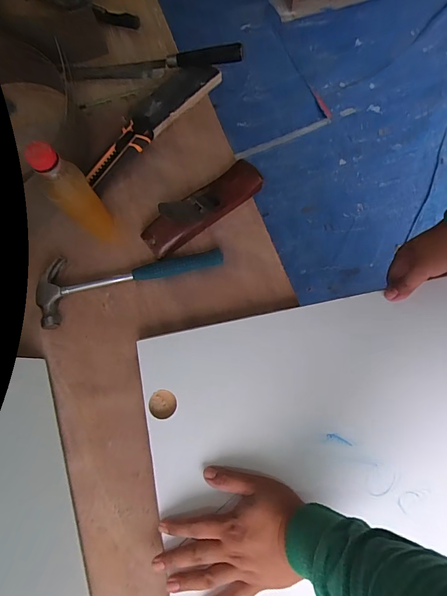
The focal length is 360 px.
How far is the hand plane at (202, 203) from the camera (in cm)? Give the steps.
Edge pixels: (145, 243), (254, 166)
Actual size ≈ 20.0 cm
Apparent size = √((254 − 145)² + (243 − 166)²) = 133 px
Distance = focal length × actual size / apparent size = 360 × 20.0 / 133 = 54.1 cm
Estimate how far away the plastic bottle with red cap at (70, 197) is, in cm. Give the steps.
Edge pixels: (27, 146), (116, 235)
Actual size ≈ 16.5 cm
Apparent size = √((116 − 27)² + (235 − 146)²) = 126 px
Distance = focal length × actual size / apparent size = 360 × 16.5 / 126 = 47.1 cm
